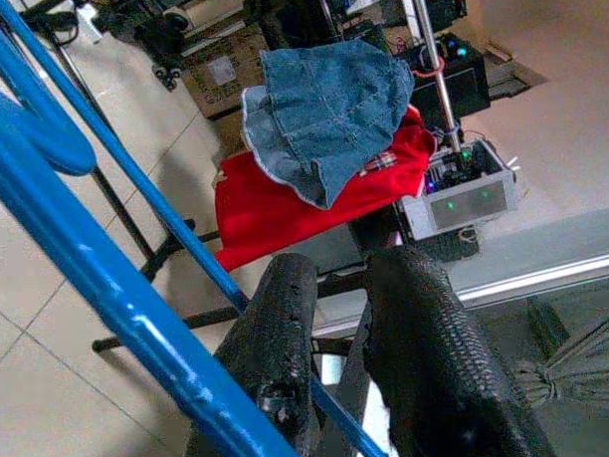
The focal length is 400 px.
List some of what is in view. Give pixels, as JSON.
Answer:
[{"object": "blue hanger bar", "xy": [121, 299]}]

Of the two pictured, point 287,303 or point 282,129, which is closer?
point 287,303

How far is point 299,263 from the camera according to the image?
0.088m

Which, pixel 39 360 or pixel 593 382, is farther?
pixel 593 382

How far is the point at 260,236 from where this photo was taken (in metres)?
0.921

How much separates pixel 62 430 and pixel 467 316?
0.889 m

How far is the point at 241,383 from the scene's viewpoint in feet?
0.201

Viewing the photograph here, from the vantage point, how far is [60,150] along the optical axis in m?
0.072

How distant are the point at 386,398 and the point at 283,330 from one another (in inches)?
0.93

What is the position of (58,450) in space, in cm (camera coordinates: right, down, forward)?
(-43.6, 39.3, 72.3)

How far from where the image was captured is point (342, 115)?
891 mm

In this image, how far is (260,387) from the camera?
2.38 inches

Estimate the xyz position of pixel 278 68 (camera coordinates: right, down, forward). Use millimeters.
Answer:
(-62, -379, 947)

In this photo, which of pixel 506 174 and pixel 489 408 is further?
pixel 506 174

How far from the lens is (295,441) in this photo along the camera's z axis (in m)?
0.061

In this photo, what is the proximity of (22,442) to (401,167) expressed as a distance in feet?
2.849

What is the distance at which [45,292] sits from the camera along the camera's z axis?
790mm

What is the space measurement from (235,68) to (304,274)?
1.571 meters
